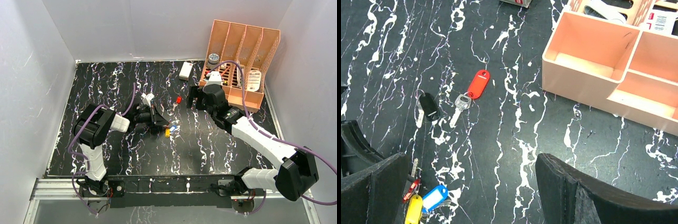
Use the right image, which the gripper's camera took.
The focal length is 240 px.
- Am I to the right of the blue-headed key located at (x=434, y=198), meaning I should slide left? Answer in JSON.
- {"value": true}
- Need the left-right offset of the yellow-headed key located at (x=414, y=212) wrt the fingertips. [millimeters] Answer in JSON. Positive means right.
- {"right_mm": -91}
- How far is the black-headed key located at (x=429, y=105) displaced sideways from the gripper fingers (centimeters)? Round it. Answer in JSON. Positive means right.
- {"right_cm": -7}
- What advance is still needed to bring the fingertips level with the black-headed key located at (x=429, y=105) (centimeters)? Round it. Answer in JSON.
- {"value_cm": 18}
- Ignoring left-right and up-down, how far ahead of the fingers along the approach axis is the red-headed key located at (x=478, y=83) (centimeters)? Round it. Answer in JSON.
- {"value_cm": 20}
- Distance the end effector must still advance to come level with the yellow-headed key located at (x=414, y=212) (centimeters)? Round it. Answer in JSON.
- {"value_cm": 4}
